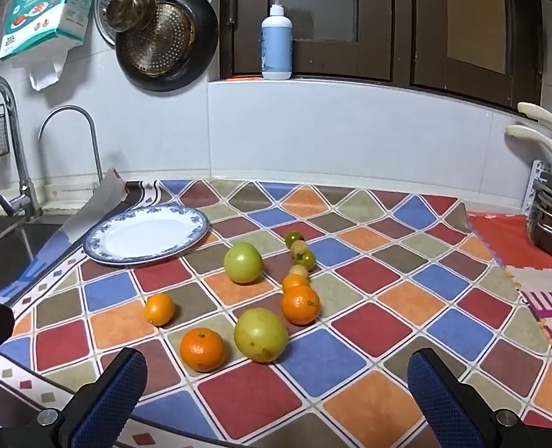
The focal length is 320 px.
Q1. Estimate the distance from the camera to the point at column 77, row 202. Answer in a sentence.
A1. In this image, the depth of the point at column 77, row 202 is roughly 27.0 inches.

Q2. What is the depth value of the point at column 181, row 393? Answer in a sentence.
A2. The point at column 181, row 393 is at a depth of 9.2 inches.

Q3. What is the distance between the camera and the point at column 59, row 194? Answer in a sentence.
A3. The camera's distance to the point at column 59, row 194 comes out to 27.6 inches.

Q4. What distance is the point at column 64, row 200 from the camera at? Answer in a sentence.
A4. The distance from the camera to the point at column 64, row 200 is 27.4 inches.

